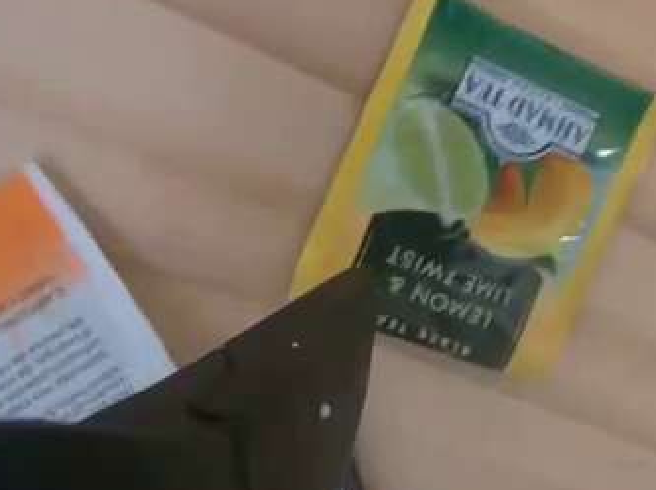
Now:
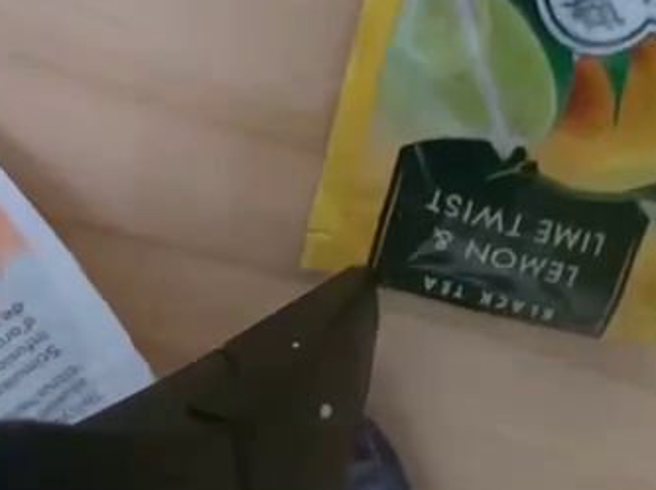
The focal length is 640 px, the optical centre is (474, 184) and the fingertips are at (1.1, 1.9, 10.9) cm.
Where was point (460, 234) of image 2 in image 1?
[410, 280]
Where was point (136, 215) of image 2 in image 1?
[172, 257]
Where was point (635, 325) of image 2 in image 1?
[527, 363]
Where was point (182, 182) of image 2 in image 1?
[208, 233]
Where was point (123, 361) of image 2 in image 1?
[157, 364]
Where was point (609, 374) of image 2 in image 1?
[508, 398]
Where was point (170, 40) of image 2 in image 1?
[211, 130]
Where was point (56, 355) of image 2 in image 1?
[106, 356]
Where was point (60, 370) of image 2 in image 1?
[106, 369]
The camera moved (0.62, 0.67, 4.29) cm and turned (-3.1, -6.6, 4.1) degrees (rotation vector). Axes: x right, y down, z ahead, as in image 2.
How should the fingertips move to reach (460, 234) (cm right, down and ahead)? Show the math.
Same point in image 1: (410, 280)
Lens distortion: small
With the camera's turn undone = (410, 280) rotated by (3.1, 6.6, -4.1) degrees = (490, 246)
Disparity in x = 490 - 460 = 30 px
Pixels from centre = 490 - 474 = 16 px
Depth = (focal length × move right - pixels from centre × move ahead) / disparity = (640 × 0.62 - 16 × 4.29) / 30 = (396.8 - 68.64) / 30 = 328.16 / 30 = 10.9 cm
Right of the camera = (x - centre x) × depth / focal length = (460 - 474) × 10.9 / 640 = -0.2 cm
Down from the camera = (y - centre y) × depth / focal length = (234 - 184) × 10.9 / 640 = 0.9 cm
From the fingertips = (right, down, depth) - fingertips = (-0.2, 0.9, 10.9) - (1.1, 1.9, 10.9) = (-1.3, -1.0, 0.0) cm
Would the fingertips close on that exact spot? yes
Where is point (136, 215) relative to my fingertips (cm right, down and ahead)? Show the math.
Same point in image 1: (172, 257)
Lens distortion: small
With the camera's turn undone = (172, 257) rotated by (3.1, 6.6, -4.1) degrees = (264, 237)
Disparity in x = 264 - 136 = 128 px
Pixels from centre = 264 - 474 = -210 px
Depth = (focal length × move right - pixels from centre × move ahead) / disparity = (640 × 0.62 - (-210) × 4.29) / 128 = (396.8 - (-900.9)) / 128 = 1297.7 / 128 = 10.1 cm
Right of the camera = (x - centre x) × depth / focal length = (136 - 474) × 10.1 / 640 = -5.3 cm
Down from the camera = (y - centre y) × depth / focal length = (215 - 184) × 10.1 / 640 = 0.5 cm
From the fingertips = (right, down, depth) - fingertips = (-5.3, 0.5, 10.1) - (1.1, 1.9, 10.9) = (-6.4, -1.4, -0.8) cm
Would the fingertips close on that exact spot? no
